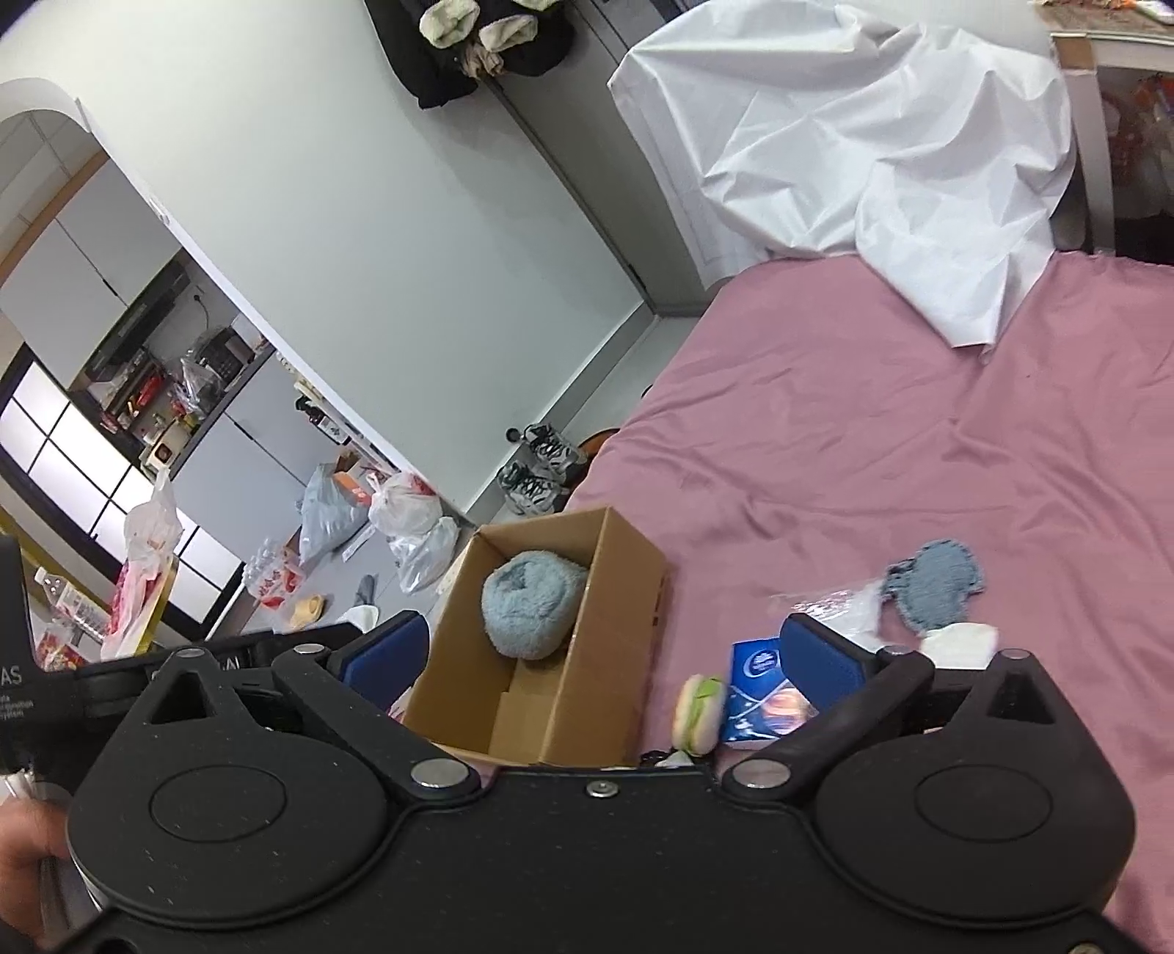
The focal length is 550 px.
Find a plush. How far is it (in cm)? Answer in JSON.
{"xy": [532, 597], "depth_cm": 42.5}
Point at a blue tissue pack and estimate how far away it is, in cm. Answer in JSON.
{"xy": [764, 707], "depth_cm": 30.6}
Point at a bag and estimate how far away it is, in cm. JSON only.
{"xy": [332, 518], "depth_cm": 199.4}
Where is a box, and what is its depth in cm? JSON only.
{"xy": [572, 707], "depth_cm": 31.7}
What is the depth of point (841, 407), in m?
0.45
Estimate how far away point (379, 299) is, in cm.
126.5
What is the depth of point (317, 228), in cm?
111.7
